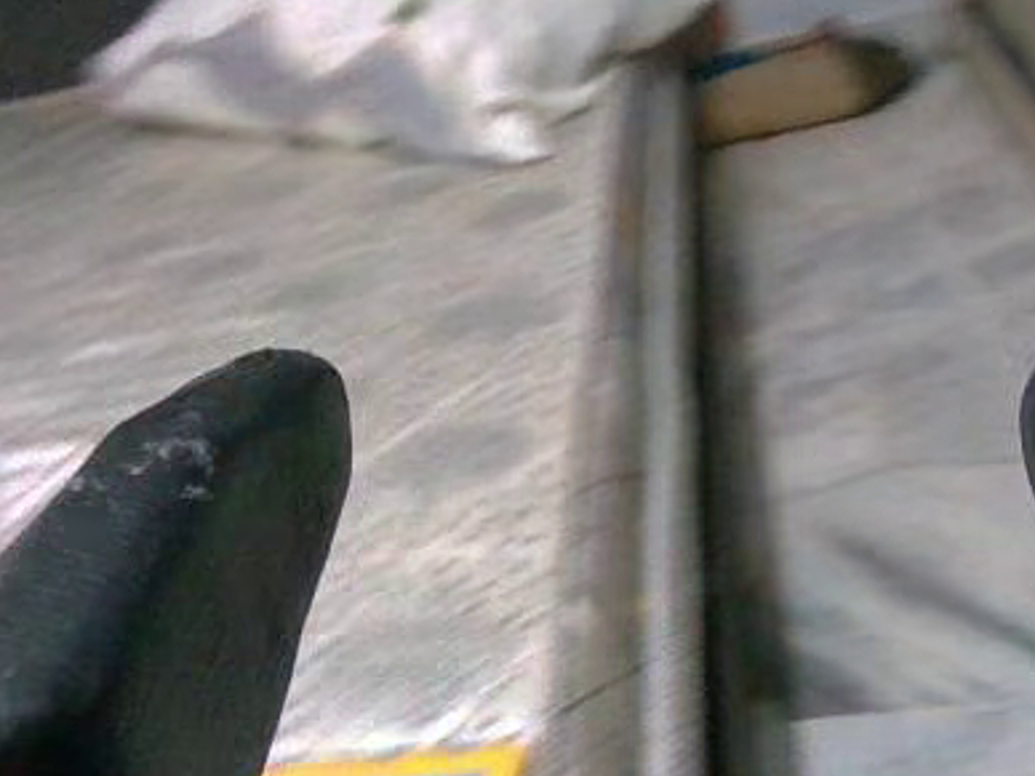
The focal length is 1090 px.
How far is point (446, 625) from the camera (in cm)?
52.7
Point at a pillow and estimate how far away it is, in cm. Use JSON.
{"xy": [438, 36], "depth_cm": 96.5}
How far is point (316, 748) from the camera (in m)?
0.48
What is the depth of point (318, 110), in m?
1.08
